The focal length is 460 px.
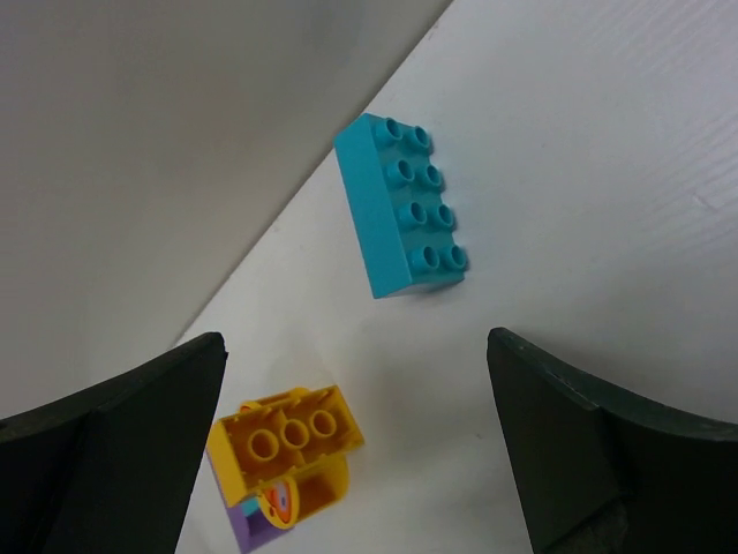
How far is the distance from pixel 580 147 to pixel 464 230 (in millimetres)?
49

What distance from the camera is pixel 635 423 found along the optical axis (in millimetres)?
72

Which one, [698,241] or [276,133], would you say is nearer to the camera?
[698,241]

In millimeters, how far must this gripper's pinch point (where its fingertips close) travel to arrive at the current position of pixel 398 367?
55

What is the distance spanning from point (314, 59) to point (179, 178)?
0.261 ft

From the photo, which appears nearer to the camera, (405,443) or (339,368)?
(405,443)

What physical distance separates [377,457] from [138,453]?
0.136 m

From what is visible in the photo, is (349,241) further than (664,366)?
Yes

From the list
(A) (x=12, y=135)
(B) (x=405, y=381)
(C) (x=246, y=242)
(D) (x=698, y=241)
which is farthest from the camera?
(C) (x=246, y=242)

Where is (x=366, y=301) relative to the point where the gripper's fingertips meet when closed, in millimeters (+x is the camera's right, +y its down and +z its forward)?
(3, -9, 61)

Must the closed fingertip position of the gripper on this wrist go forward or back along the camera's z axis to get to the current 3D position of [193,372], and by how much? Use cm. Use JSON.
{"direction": "back", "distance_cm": 2.7}

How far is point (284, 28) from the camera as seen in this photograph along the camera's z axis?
0.513 ft

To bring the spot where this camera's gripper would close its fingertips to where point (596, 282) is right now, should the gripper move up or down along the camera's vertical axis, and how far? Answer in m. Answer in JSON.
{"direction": "up", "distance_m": 0.019}

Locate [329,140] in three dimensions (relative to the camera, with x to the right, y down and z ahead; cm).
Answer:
(-2.0, -6.7, 21.8)

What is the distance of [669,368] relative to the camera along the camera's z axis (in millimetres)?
126

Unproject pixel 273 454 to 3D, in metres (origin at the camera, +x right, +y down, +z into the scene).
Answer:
(-0.040, 0.072, 0.187)

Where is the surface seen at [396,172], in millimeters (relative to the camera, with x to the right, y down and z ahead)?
(8, -37, 155)

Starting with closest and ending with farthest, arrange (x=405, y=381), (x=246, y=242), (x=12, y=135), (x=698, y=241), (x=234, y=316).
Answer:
(x=698, y=241)
(x=12, y=135)
(x=405, y=381)
(x=246, y=242)
(x=234, y=316)

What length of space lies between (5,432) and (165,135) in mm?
135

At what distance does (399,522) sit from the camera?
0.664ft

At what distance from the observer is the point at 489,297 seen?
16.5cm

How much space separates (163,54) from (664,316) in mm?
173

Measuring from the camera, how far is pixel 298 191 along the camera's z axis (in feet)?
0.807

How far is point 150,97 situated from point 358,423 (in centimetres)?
16.2

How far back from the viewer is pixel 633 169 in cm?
13.0

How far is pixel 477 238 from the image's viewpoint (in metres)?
0.168

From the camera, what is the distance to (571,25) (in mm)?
140
